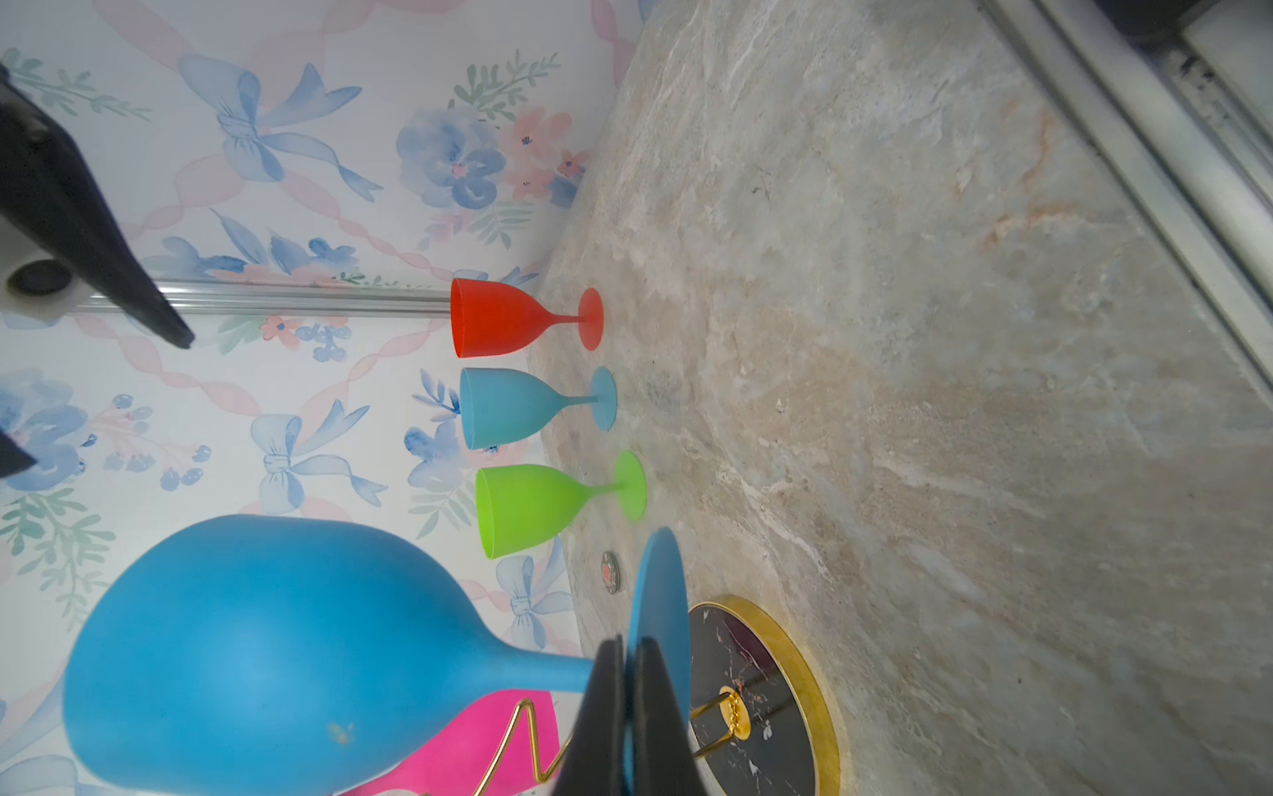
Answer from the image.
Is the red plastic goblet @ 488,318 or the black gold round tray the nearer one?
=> The black gold round tray is closer.
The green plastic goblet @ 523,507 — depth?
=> Depth: 421 mm.
